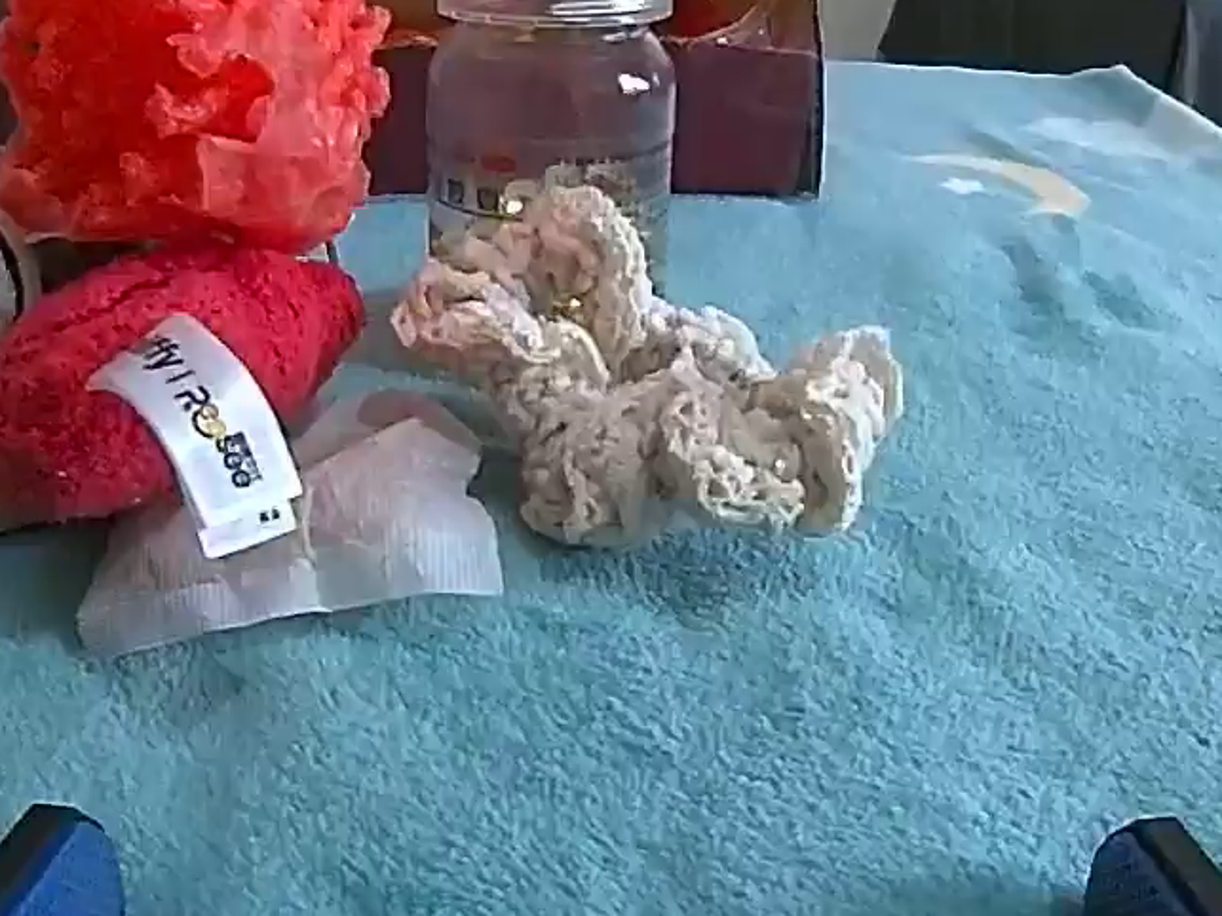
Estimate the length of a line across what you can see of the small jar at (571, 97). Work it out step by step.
Actual size ≈ 4.2 cm
Edge pixels: (429, 88), (675, 105)
Size in pixels = √((675 − 429)² + (105 − 88)²) = 247 px
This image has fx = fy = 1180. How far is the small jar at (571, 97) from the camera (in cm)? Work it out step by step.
Distance from the camera = focal length × actual size / size in pixels = 1180 × 4.2 / 247 = 20.1 cm
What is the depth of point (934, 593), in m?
0.15
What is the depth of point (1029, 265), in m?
0.27
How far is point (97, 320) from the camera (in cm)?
13.1
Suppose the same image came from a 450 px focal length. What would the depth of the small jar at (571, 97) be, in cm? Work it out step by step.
Distance from the camera = focal length × actual size / size in pixels = 450 × 4.2 / 247 = 7.7 cm
